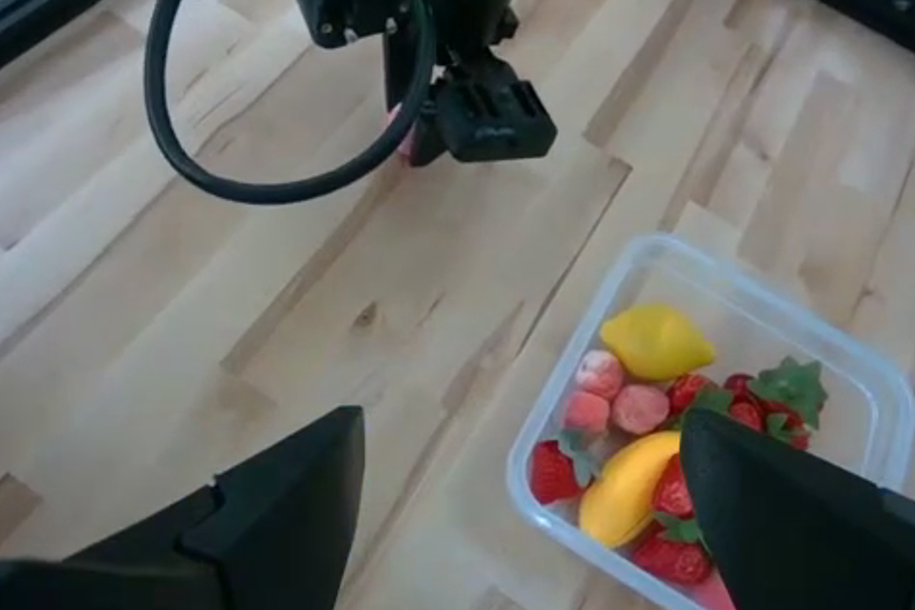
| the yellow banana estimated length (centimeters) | 7 |
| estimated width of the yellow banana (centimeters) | 3 |
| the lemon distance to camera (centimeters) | 34 |
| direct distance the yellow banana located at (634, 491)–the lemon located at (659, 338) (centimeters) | 9 |
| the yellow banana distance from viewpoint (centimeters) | 30 |
